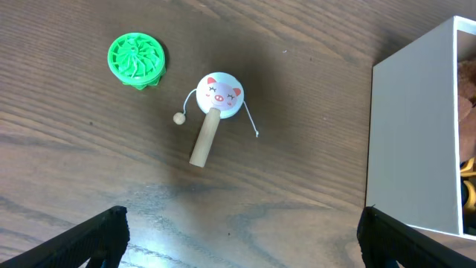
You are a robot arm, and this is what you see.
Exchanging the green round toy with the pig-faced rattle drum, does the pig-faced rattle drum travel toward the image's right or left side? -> left
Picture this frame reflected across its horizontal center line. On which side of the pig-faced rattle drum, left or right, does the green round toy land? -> left
